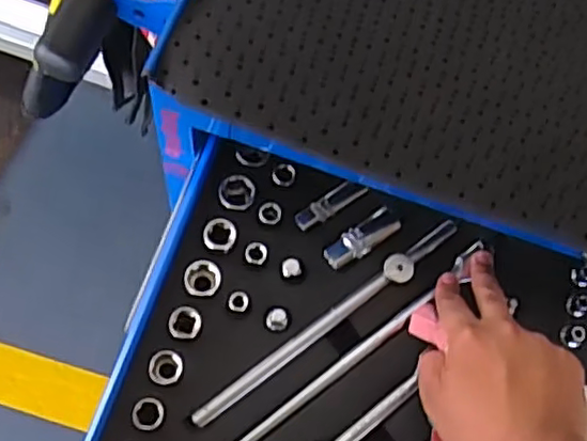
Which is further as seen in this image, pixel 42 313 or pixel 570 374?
pixel 42 313

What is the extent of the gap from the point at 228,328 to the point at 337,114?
0.17 meters

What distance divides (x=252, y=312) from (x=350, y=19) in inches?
8.86

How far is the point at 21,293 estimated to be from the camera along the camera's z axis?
1.39 metres

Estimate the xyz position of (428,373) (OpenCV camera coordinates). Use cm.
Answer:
(9.1, 10.3, 44.4)

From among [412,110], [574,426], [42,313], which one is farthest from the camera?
[42,313]

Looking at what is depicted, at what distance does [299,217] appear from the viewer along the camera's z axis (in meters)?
0.52

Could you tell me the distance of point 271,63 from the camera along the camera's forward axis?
1.508 ft

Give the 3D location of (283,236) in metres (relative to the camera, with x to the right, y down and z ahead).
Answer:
(-0.007, 0.012, 0.506)

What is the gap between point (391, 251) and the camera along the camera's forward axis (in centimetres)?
51.4

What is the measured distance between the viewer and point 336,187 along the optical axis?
531 millimetres

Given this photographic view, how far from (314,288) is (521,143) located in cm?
18.2

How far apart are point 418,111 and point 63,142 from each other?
1120 millimetres

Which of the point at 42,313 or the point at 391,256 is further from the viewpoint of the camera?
the point at 42,313

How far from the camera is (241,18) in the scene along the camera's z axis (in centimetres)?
47.2

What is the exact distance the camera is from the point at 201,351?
470 mm

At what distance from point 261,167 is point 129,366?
0.576ft

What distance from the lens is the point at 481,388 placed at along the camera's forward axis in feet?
1.32

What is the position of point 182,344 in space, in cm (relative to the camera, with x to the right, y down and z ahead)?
(-7.8, 8.7, 46.7)

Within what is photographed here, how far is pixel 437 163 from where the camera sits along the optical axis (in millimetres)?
454

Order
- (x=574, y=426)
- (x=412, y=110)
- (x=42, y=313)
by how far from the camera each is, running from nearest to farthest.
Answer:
(x=574, y=426)
(x=412, y=110)
(x=42, y=313)

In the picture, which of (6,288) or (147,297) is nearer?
(147,297)

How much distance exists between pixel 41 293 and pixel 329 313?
1053 mm
